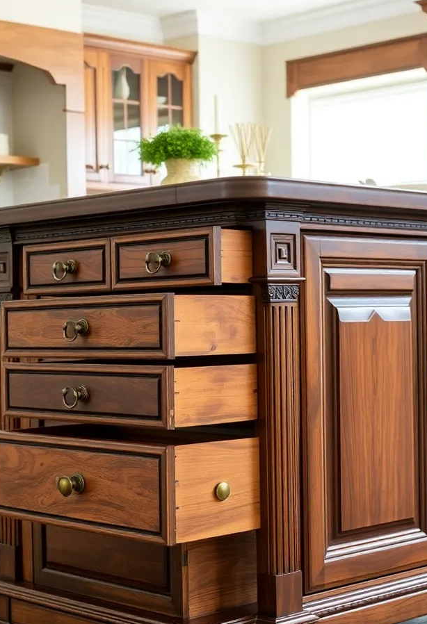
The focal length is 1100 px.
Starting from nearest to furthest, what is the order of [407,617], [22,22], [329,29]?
[407,617] < [22,22] < [329,29]

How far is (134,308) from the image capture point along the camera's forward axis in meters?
1.79

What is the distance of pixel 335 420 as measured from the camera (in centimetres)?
194

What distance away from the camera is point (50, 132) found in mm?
5383

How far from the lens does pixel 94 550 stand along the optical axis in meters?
2.02

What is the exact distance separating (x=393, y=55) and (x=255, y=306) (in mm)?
4428

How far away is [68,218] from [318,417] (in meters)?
0.60

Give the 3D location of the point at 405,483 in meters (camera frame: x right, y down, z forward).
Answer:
(0.36, 0.32, 2.06)

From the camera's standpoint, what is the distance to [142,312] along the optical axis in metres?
1.77

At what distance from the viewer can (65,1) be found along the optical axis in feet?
17.8

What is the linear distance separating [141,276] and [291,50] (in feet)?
16.1

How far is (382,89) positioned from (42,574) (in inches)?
182

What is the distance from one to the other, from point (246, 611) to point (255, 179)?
0.71 m

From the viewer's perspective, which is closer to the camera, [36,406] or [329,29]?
[36,406]

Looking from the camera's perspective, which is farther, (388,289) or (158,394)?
(388,289)

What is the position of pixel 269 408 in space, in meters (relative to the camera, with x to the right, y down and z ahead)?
(0.09, 0.16, 1.80)

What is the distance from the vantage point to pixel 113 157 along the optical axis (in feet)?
19.3

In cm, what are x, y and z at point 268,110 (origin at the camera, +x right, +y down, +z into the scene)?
(33, -121, 668)

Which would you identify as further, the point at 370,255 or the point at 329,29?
the point at 329,29

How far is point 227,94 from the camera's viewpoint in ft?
21.2

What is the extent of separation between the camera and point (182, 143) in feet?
8.65

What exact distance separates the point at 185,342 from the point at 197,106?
4714mm

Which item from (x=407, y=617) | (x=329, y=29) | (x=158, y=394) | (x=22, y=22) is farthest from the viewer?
(x=329, y=29)
